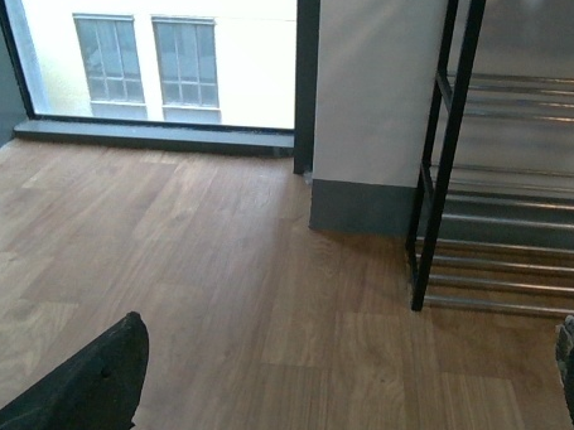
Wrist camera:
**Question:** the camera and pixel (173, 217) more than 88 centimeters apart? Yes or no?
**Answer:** Yes

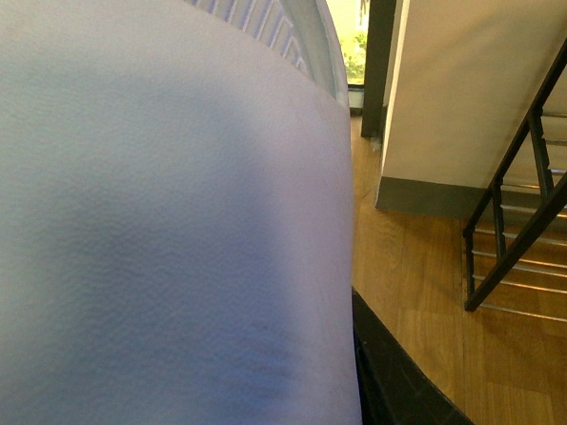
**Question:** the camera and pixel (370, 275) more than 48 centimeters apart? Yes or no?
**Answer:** Yes

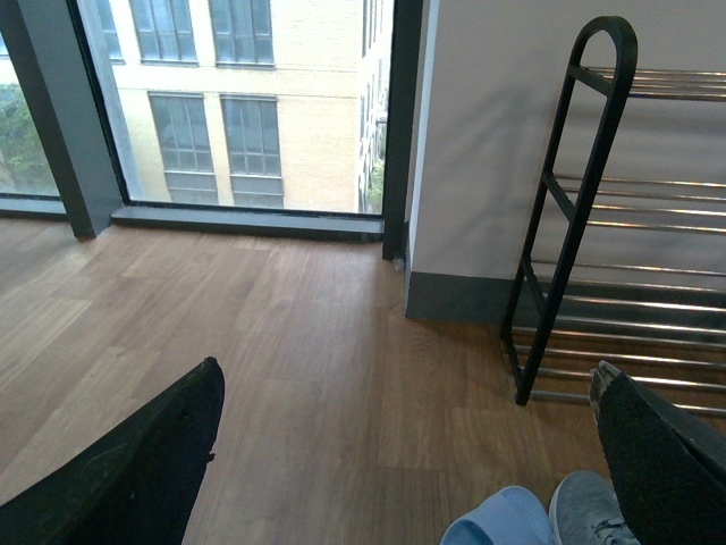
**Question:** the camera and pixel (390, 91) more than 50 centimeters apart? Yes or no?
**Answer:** Yes

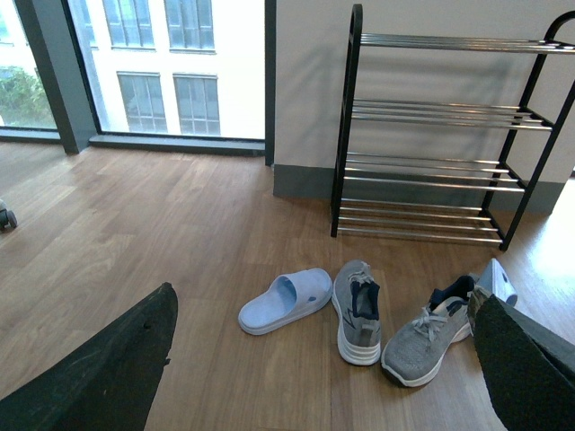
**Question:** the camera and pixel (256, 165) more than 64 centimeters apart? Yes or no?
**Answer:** Yes

